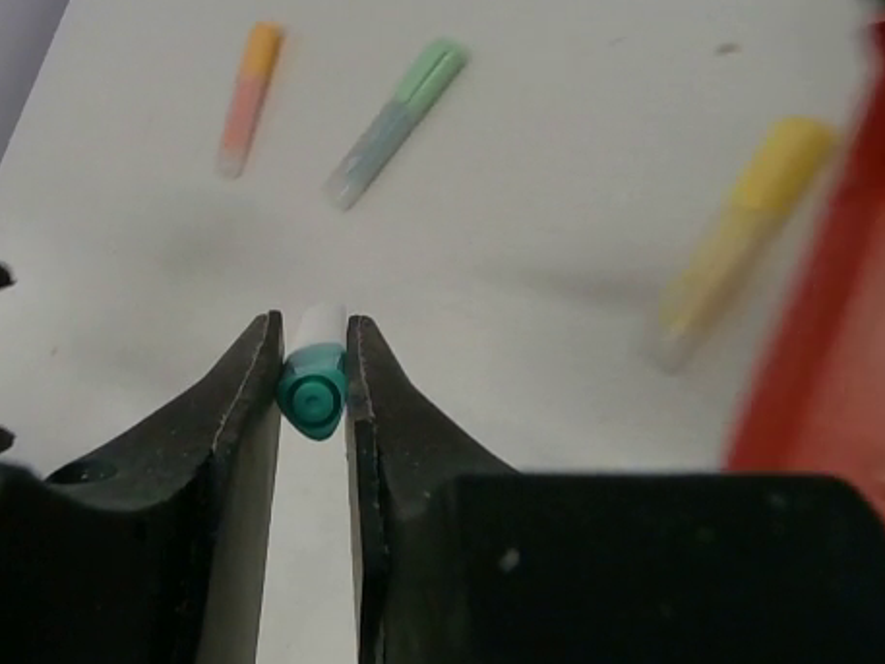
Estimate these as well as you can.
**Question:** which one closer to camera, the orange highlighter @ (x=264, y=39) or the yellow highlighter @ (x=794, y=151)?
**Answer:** The yellow highlighter

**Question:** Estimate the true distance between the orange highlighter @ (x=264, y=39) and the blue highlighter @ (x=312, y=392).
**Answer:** 46.7 centimeters

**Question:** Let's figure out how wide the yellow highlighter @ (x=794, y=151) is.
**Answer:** 2.2 centimeters

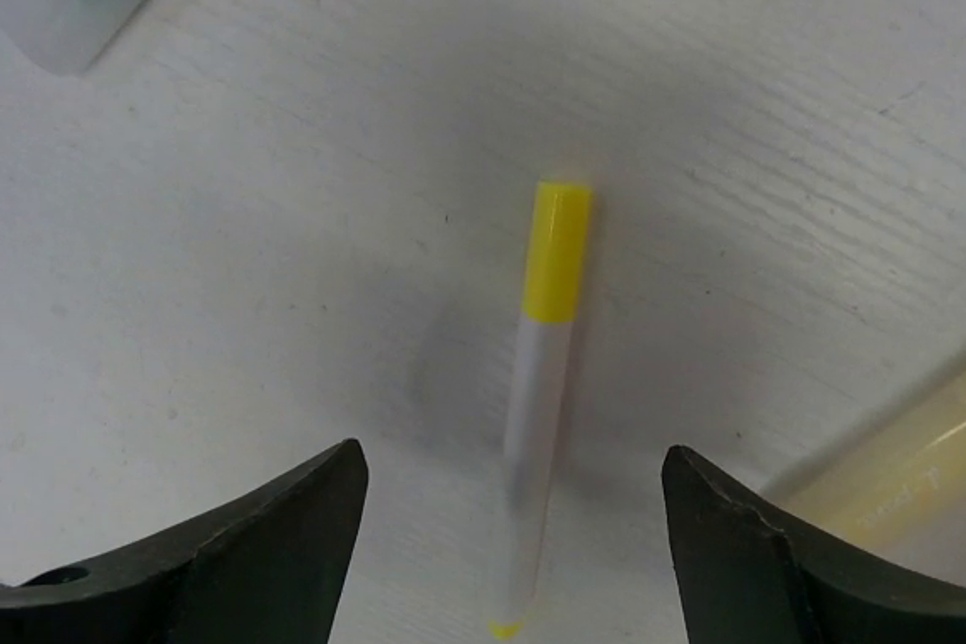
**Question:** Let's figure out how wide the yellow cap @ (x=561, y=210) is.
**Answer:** 1.3 centimeters

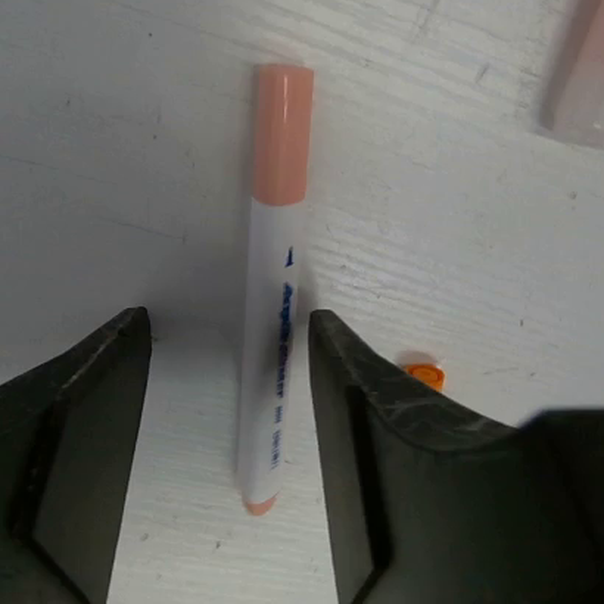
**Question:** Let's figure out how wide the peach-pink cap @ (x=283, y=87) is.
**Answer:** 1.3 centimeters

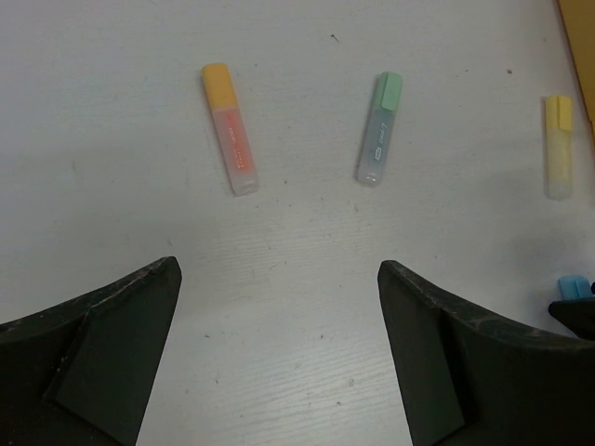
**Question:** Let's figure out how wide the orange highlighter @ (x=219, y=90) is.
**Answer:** 2.3 centimeters

